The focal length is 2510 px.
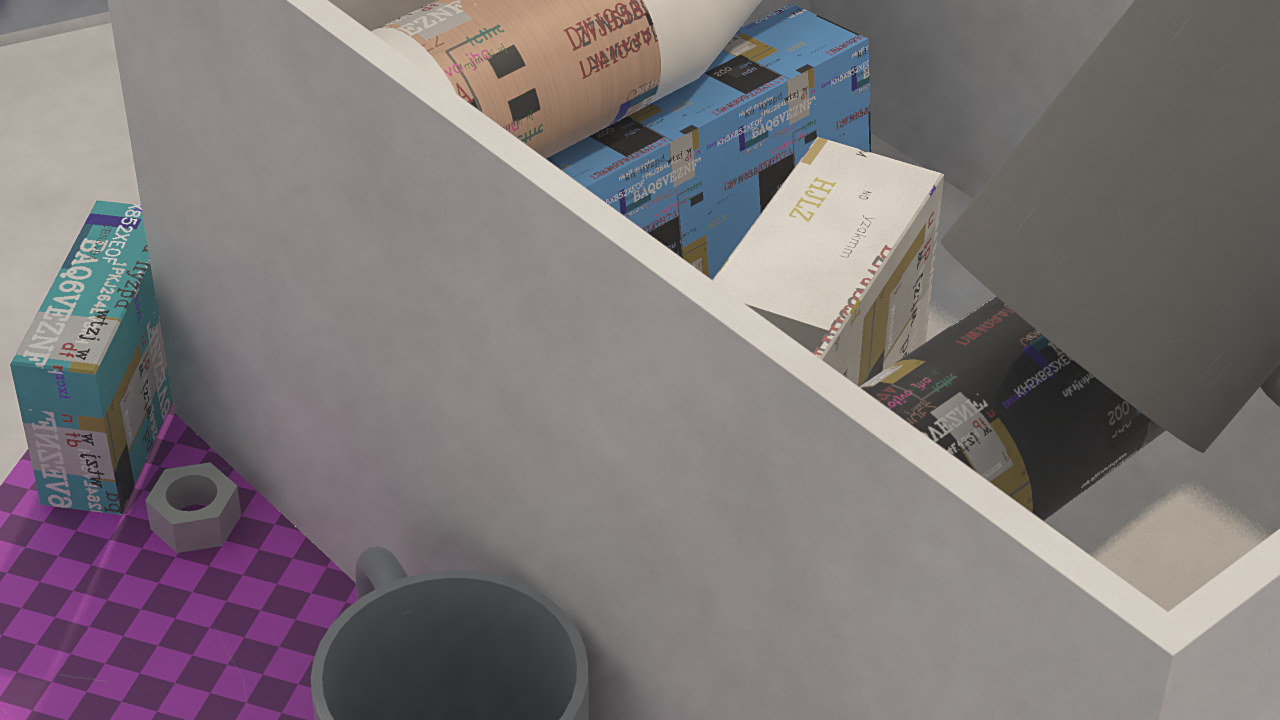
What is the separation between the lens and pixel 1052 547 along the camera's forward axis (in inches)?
20.12

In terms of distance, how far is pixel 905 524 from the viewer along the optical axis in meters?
0.54

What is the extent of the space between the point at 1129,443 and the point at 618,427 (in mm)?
165

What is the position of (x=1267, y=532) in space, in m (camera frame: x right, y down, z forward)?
(0.204, 0.056, 0.816)

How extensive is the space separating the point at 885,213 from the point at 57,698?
0.30 meters

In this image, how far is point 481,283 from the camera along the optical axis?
64.3 cm

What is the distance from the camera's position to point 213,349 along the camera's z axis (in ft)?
2.65

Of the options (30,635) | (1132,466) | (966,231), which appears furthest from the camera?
(1132,466)

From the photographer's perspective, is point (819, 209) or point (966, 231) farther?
point (819, 209)

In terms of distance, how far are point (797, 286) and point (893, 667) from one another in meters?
0.21

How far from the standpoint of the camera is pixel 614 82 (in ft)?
2.60

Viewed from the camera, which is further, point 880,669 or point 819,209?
point 819,209

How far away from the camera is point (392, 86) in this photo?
633 mm

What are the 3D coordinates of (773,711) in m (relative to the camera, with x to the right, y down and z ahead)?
(0.033, 0.088, 0.625)

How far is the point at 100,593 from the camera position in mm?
798

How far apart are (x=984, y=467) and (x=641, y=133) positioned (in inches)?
8.13

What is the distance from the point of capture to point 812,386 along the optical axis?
1.794ft
